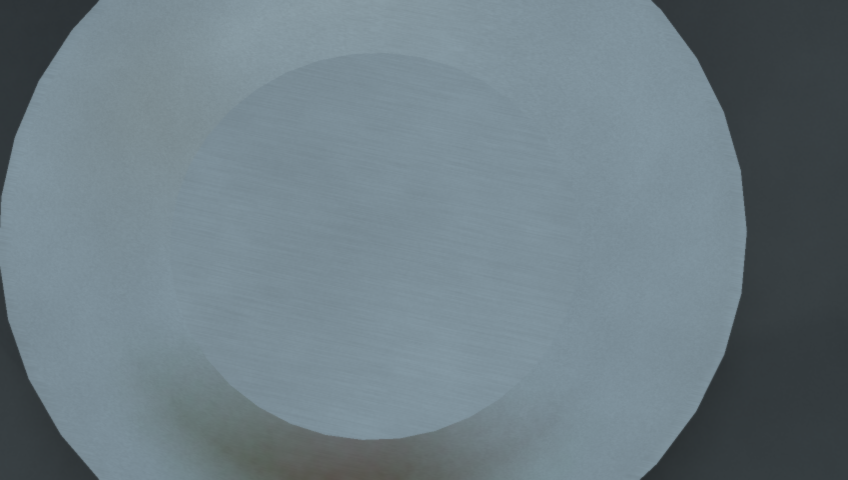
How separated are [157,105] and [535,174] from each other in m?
0.108

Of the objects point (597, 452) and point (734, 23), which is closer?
point (597, 452)

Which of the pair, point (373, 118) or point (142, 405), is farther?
point (373, 118)

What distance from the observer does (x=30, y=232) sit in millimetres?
504

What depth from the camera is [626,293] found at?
1.676 feet

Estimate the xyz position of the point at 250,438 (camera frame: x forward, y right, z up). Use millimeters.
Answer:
(500, -46, -53)

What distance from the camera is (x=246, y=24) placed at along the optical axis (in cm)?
53.7

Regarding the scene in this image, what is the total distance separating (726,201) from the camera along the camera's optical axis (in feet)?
1.655

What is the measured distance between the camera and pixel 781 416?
510mm

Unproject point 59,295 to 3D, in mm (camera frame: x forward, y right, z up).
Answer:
(502, -97, -15)

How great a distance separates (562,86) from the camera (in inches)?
20.94

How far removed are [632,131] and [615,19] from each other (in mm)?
32

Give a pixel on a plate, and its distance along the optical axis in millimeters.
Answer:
(372, 239), 522 millimeters

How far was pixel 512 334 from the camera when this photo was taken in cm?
51.3

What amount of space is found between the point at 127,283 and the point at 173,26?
7.5 cm

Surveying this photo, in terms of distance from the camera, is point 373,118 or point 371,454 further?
point 373,118

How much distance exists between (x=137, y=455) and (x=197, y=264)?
61mm

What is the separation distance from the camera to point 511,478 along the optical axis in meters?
0.490
